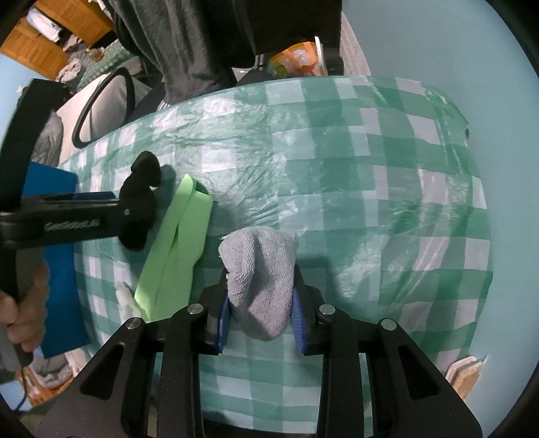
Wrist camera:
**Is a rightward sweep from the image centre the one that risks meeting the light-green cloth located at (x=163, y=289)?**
No

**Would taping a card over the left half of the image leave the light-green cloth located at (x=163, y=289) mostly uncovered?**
No

